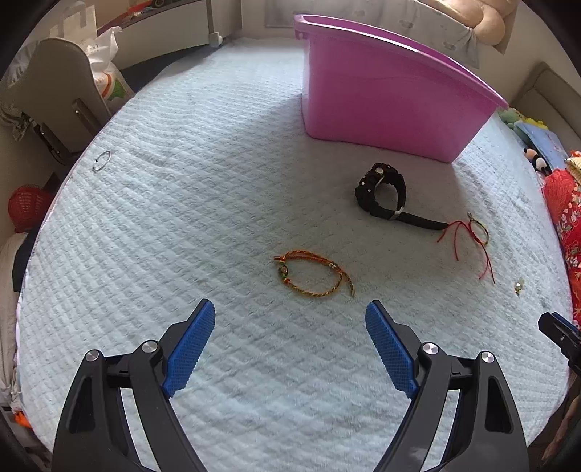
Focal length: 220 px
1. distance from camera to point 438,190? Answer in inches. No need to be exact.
~12 in
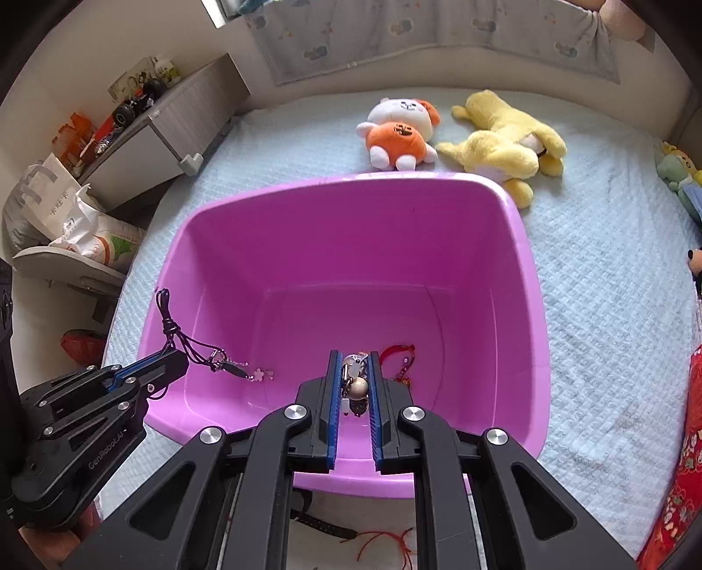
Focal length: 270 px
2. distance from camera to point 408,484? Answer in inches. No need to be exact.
~5 in
